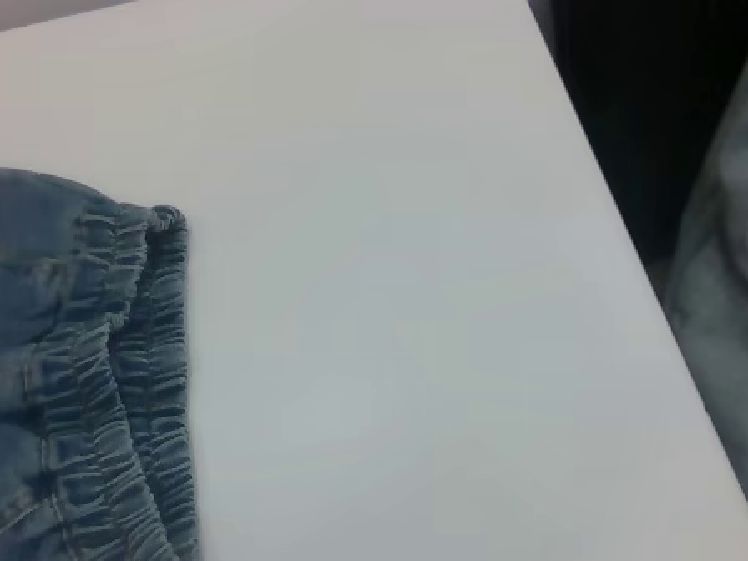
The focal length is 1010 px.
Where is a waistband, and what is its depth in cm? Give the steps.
Location: (127, 401)
Edge pixels: (43, 413), (184, 407)
Apparent span = √((184 − 43)² + (413 − 407)²) = 141 px
Actual span ≈ 6.7 cm
Depth = focal length × actual span / apparent span = 1010 × 6.7 / 141 = 48.0 cm
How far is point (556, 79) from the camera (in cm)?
59.7
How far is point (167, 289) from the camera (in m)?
0.532
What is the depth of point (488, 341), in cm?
50.1
